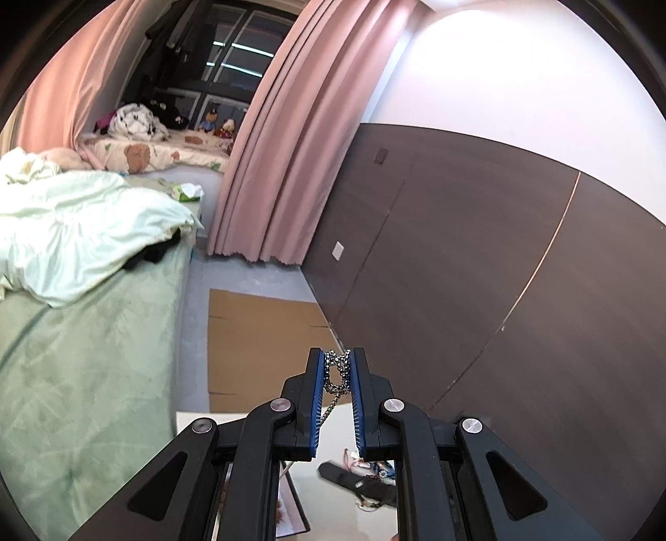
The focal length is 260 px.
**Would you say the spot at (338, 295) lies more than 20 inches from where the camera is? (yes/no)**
yes

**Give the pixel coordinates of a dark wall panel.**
(499, 271)

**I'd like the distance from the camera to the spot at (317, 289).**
That's 65.7 inches.

